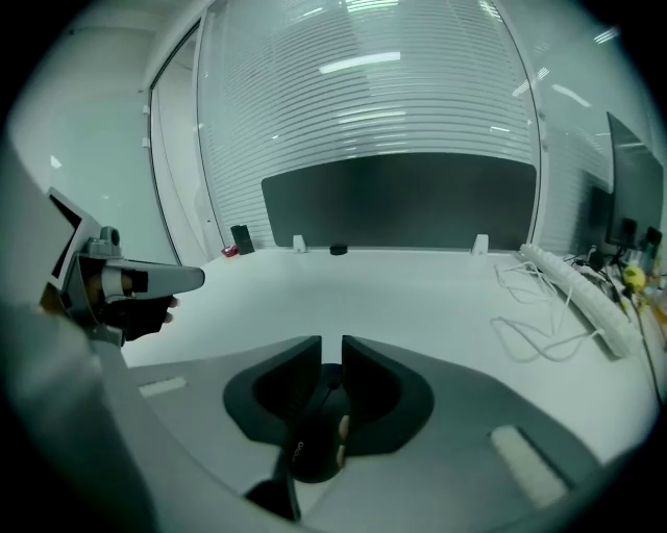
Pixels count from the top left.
does point x=431, y=225 exceed 0.6 m in distance from the camera
(yes/no)
No
From this vantage point, how far off is point x=325, y=145?
Approx. 0.377 m
From this vantage point, how far off is point x=401, y=257?
Approx. 0.382 m
Check whether the distance from the camera to point x=305, y=141 exceeds 0.2 m. (yes/no)
Yes
Point x=216, y=283 — depth?
Approx. 0.395 m
